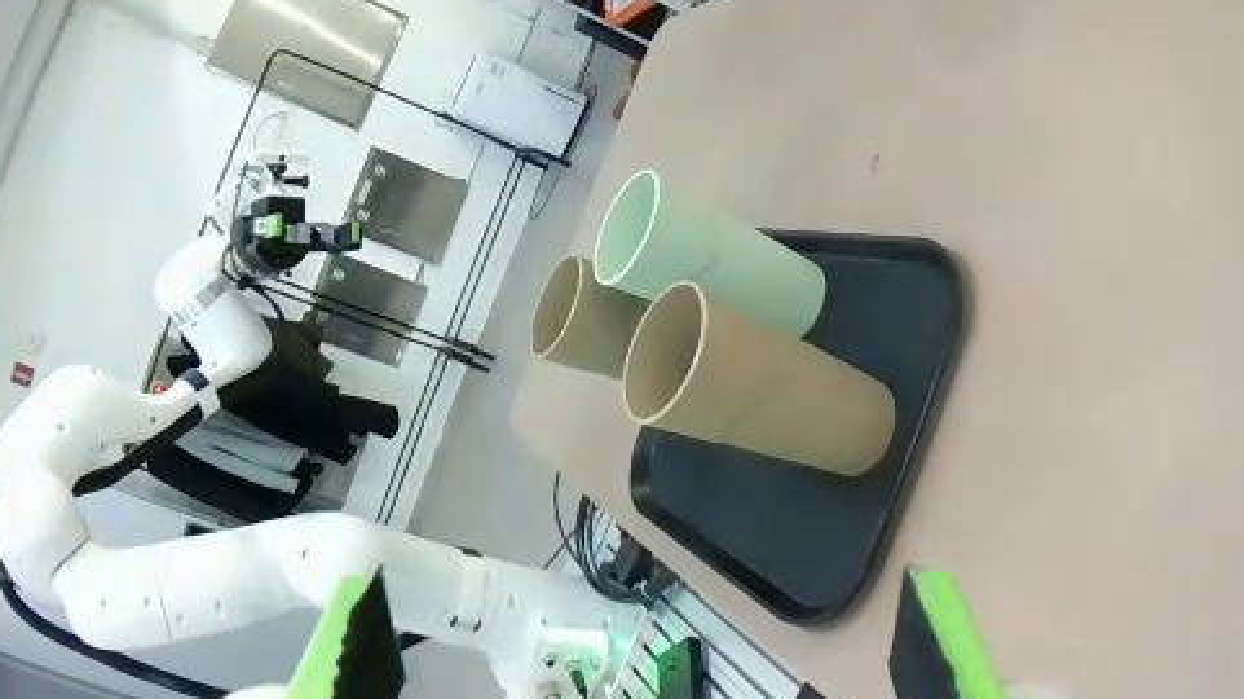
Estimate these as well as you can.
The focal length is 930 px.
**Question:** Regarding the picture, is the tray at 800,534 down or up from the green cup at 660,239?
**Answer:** down

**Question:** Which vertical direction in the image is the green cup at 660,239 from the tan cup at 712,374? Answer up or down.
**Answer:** up

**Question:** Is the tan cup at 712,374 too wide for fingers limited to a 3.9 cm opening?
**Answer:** yes

